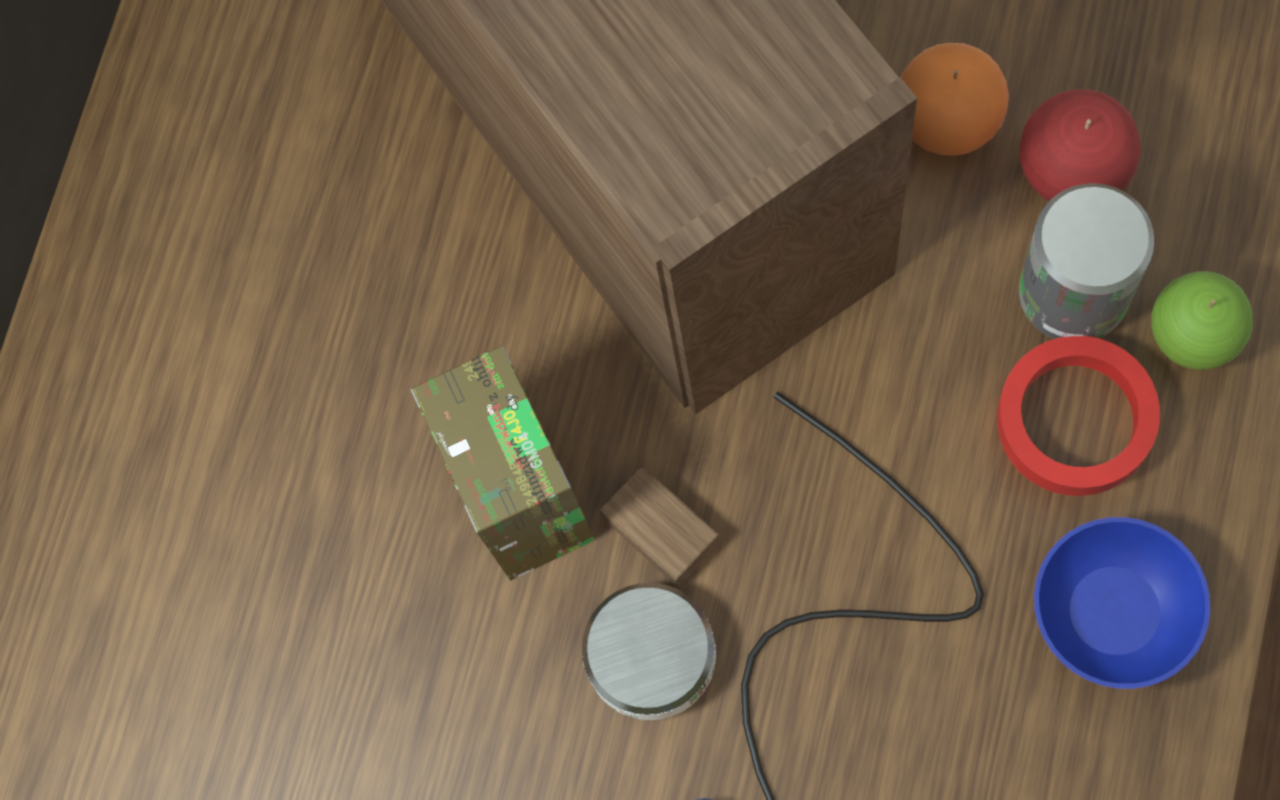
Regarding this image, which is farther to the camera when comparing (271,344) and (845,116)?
(271,344)

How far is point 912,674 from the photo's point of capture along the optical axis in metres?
1.368

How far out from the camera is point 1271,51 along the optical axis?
1467 mm

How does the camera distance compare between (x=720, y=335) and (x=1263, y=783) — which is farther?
(x=1263, y=783)

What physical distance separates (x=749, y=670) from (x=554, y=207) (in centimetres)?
32.6

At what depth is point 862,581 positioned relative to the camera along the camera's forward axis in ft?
4.552

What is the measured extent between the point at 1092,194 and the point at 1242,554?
0.256m

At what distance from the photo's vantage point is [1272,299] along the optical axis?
4.655 feet

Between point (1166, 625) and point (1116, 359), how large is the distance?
17.6cm

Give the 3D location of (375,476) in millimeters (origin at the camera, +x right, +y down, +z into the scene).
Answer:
(-179, 52, 1431)

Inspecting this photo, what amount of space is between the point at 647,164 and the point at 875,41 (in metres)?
0.387

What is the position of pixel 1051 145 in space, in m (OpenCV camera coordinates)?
(0.270, -0.167, 1.389)

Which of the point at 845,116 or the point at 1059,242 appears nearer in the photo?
the point at 845,116

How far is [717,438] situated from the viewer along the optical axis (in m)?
1.421

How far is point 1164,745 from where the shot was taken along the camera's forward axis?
1.344m

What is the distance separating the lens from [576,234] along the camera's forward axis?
136.8 cm

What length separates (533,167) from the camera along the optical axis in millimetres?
1351
